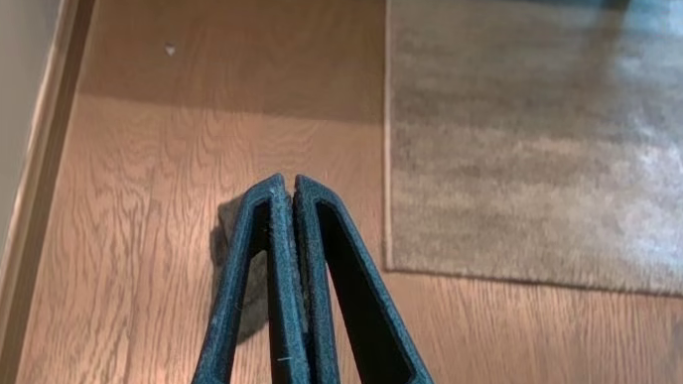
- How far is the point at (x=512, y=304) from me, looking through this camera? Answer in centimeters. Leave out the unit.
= 78.8
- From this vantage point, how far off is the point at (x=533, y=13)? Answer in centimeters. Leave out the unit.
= 95.9
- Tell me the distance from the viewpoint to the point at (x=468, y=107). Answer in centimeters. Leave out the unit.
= 87.7
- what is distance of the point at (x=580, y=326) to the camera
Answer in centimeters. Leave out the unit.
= 79.2
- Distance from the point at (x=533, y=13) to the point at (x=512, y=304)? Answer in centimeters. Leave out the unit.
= 41.6
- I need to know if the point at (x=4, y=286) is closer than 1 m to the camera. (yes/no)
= Yes
